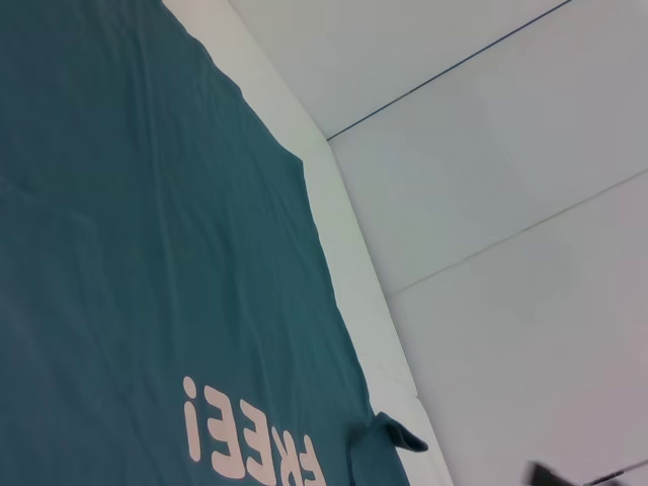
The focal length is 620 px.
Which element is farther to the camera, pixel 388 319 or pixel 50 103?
pixel 388 319

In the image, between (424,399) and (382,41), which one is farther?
(382,41)

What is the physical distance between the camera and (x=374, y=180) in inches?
46.18

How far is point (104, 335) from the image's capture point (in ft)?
1.01

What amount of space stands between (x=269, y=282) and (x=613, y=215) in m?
0.61

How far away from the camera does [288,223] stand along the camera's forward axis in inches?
27.72

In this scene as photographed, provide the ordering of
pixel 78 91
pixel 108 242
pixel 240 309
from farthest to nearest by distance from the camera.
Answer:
pixel 240 309, pixel 78 91, pixel 108 242

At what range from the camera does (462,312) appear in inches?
38.67

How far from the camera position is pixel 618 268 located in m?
0.89

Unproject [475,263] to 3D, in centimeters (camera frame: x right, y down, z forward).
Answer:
(25.6, 2.7, 100.2)

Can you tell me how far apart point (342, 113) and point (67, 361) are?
1.00 m

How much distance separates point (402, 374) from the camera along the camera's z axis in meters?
0.91

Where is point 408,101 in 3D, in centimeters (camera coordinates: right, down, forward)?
(17.7, -28.4, 120.4)

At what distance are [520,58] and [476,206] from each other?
0.29 meters

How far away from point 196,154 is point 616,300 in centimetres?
63.9

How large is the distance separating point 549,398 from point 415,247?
0.33 m

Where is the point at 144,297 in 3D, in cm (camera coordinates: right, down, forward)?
(-10.0, 2.9, 35.8)

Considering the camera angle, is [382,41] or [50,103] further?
[382,41]

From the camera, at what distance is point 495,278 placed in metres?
0.97

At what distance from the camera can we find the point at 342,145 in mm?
1247

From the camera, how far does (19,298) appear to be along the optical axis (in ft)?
0.86

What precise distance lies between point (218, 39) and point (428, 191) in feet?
1.53

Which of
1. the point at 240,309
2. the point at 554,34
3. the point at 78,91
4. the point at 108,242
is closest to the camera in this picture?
the point at 108,242
